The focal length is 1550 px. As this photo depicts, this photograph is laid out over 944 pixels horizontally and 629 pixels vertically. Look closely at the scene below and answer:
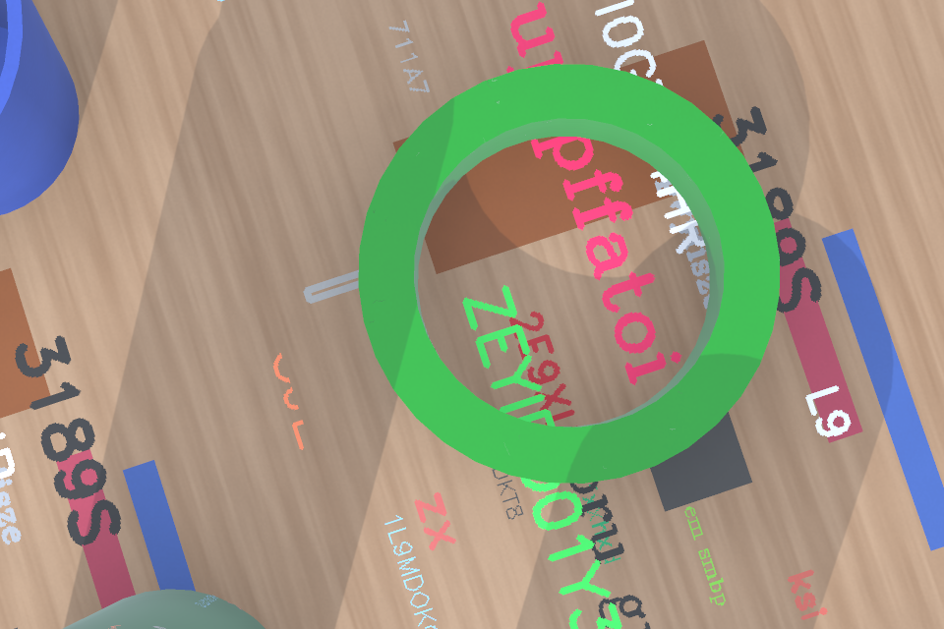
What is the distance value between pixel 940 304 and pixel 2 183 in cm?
23.6

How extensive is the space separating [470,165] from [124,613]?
14.1 cm

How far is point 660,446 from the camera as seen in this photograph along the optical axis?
377mm

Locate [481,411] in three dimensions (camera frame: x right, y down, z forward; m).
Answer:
(0.002, 0.024, 0.378)

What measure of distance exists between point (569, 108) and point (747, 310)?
0.066 metres

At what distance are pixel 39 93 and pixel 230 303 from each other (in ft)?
0.267

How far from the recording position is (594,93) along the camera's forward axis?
383 millimetres

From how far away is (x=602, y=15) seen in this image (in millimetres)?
409

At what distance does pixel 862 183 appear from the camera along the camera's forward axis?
405mm

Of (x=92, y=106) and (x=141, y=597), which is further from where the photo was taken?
(x=92, y=106)

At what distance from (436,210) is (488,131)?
3.2cm

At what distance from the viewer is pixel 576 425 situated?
15.80 inches

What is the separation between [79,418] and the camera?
0.402 meters

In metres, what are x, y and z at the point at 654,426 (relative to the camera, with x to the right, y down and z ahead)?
(0.044, 0.027, 0.377)

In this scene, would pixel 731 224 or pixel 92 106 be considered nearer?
pixel 731 224

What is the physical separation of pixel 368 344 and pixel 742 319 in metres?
0.096

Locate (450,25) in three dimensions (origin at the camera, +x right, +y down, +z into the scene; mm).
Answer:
(-6, -76, 409)

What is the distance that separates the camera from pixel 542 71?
383mm

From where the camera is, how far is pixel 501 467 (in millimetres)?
377

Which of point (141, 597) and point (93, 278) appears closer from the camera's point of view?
point (141, 597)

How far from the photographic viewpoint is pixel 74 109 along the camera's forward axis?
39.8 cm
